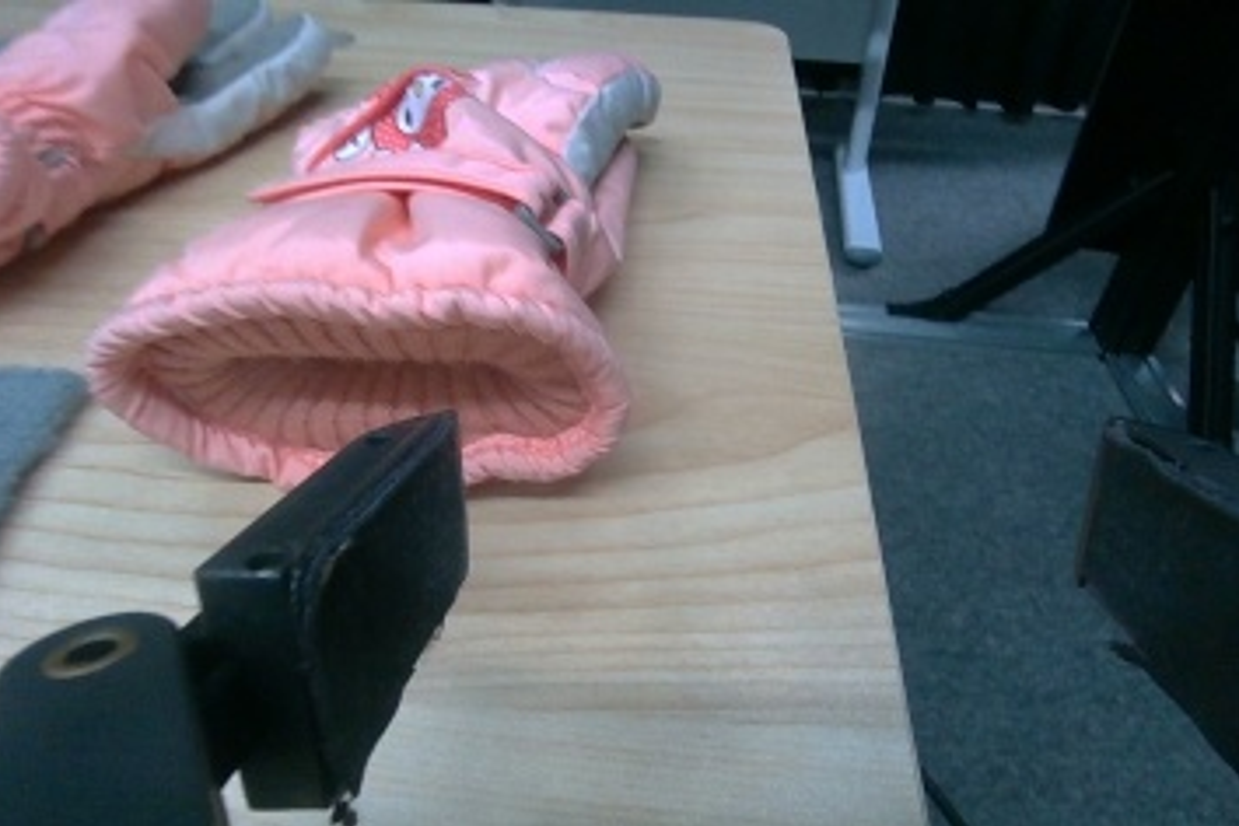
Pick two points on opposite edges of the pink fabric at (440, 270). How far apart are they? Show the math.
Real size ≈ 10.0 cm
Edge pixels: (157, 276), (615, 267)
Apparent size = √((615 - 157)² + (276 - 267)²) = 458 px
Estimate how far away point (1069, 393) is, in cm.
117.8
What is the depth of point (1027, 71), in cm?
192.2
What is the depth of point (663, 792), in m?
0.12
